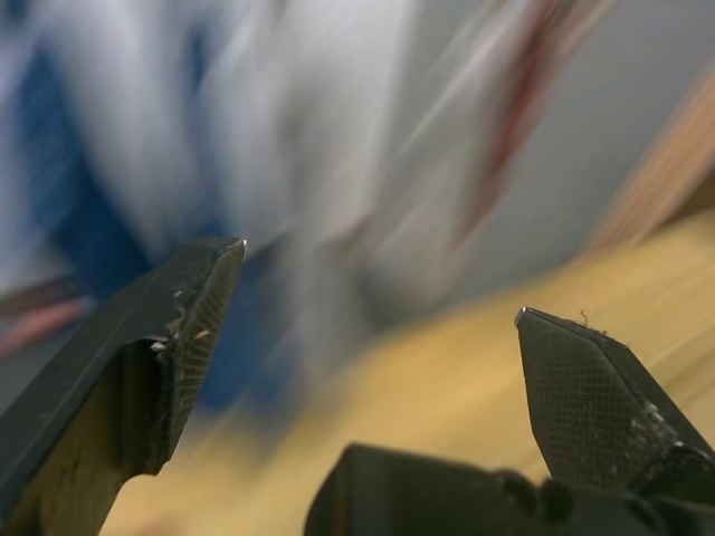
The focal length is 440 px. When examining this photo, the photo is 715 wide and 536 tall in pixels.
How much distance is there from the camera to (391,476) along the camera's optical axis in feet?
0.162

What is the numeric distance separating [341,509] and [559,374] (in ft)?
0.191

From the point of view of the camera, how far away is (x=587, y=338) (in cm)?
8.1

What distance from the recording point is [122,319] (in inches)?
2.53

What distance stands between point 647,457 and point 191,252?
82 mm

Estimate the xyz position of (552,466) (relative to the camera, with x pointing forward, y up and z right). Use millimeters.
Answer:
(86, -39, 38)

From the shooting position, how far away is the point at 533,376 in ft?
0.322

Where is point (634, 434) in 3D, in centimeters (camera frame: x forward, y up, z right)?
(6.7, -2.6, 4.3)

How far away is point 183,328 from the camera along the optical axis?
0.065m

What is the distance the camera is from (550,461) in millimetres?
87

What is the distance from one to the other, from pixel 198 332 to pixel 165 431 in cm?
1.6

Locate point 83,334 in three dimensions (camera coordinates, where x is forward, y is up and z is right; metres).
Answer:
(0.062, -0.010, -0.039)

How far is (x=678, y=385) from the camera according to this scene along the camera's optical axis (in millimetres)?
256

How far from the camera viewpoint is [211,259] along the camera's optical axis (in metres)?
0.080

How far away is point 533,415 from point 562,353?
0.019m

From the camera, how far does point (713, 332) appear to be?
0.924 feet

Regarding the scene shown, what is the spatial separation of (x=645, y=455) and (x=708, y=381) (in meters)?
0.254

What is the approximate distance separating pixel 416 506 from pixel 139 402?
43mm
